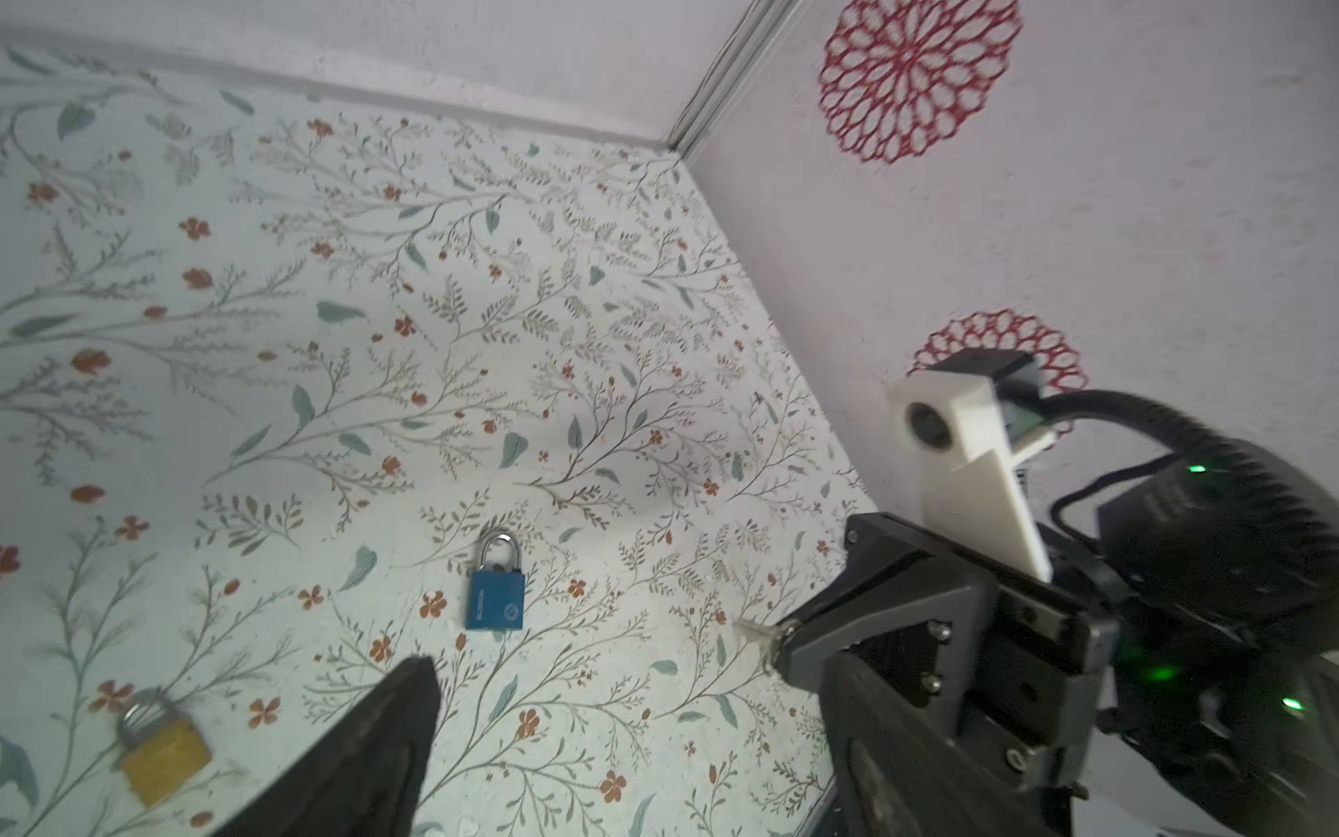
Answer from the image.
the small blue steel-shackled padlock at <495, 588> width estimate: 3.6 cm.
